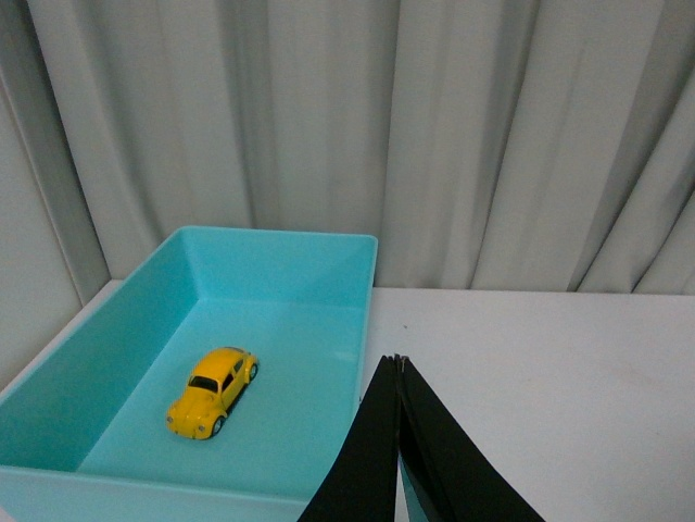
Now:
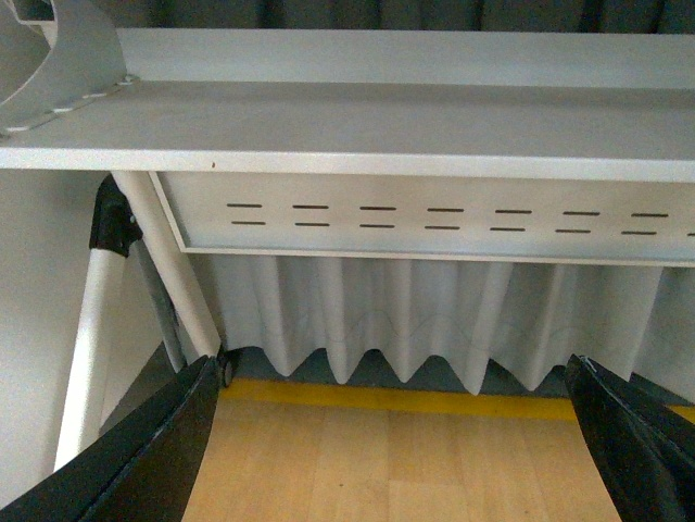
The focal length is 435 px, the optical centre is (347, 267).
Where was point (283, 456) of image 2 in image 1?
hidden
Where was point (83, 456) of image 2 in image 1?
on the gripper
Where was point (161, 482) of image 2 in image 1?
on the gripper
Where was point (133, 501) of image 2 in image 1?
on the gripper
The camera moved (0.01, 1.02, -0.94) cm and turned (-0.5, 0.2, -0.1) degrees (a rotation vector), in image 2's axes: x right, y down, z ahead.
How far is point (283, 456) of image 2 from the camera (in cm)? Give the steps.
In image 1: hidden, so can't triangulate
Depth by eye ≈ 70.4 cm
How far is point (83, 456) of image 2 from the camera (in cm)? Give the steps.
In image 1: it moves with the camera, so can't triangulate
Depth by eye ≈ 6.8 cm
